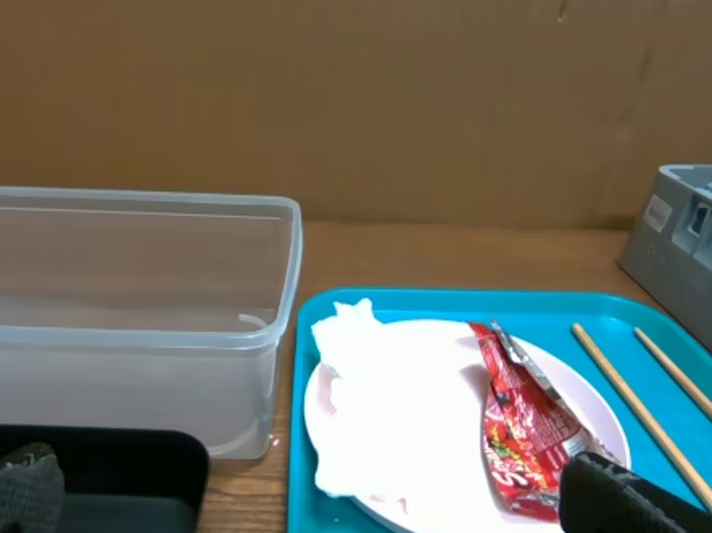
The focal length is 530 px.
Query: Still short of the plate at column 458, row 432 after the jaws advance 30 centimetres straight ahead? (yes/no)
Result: no
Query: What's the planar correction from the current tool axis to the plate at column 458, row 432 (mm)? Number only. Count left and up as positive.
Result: [-89, -148]
